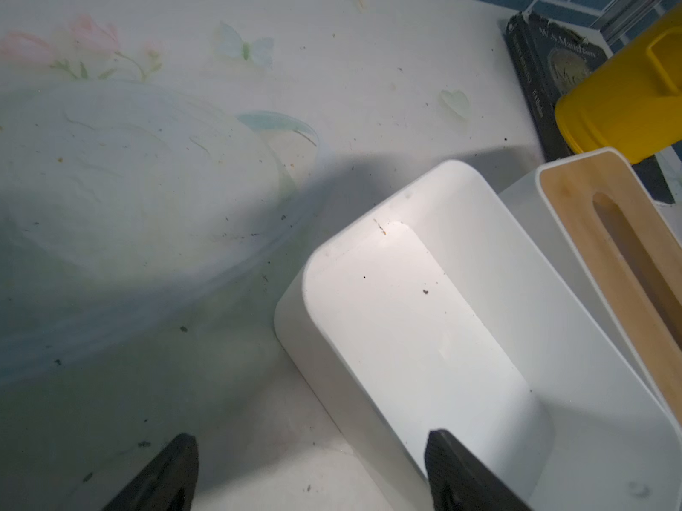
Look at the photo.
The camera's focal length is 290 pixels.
Prompt: The tissue box @ <614, 277> is how far from point <98, 136>?
A. 6.6 inches
B. 11.9 inches
Response: B

Prompt: At what distance from the camera does the tissue box @ <614, 277> appear?
A. 2.2 inches
B. 4.0 inches
C. 7.3 inches
D. 1.2 inches
Response: C

Prompt: Estimate the distance between the camera and point <98, 136>.
A. 0.7 inches
B. 1.4 inches
C. 5.8 inches
D. 2.9 inches
Response: C

Prompt: Who is nearer to the camera, point <562, 228> or point <114, 123>?
A. point <114, 123>
B. point <562, 228>
Response: A

Prompt: Quick sanity check: point <134, 312> more than 8 inches out from the camera?
A. No
B. Yes
Response: A

Prompt: What's the range from the camera to point <179, 490>?
A. 1.4 inches
B. 2.8 inches
Response: B

Prompt: Tell me how far into the scene point <142, 156> sits, measured from the camera.
A. 6.1 inches
B. 4.2 inches
Response: A

